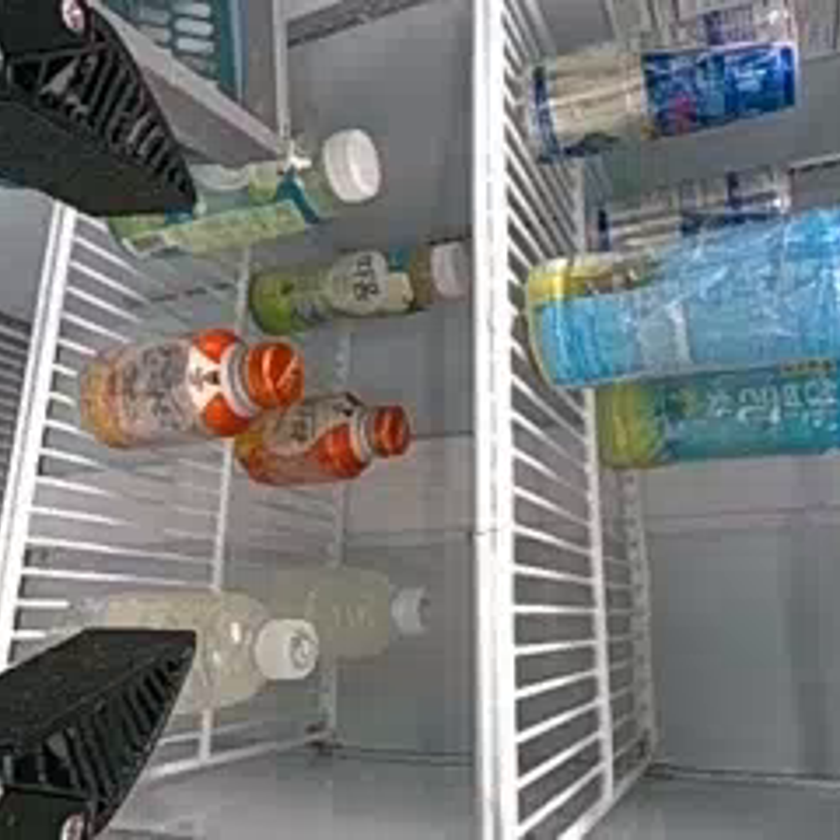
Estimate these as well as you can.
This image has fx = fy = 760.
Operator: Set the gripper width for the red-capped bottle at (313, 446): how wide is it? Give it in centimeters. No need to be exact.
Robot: ~6 centimeters
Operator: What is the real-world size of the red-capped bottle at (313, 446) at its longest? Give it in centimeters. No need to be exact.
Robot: ~13 centimeters
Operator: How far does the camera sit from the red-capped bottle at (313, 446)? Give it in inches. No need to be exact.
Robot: ~22 inches
